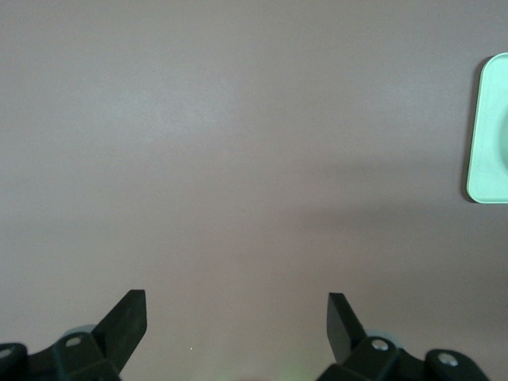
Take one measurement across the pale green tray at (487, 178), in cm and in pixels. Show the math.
Real size ~ 25.5 cm
Edges: (487, 62), (487, 202)
Size in the image = 202 - 62 = 140 px
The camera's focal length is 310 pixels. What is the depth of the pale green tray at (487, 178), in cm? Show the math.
Depth = focal length * real size / size in the image = 310 * 25.5 / 140 = 56.5 cm
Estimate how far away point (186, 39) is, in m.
0.55
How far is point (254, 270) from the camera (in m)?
0.62
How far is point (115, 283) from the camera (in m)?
0.64
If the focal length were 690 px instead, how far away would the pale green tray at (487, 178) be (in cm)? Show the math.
Depth = focal length * real size / size in the image = 690 * 25.5 / 140 = 125.7 cm
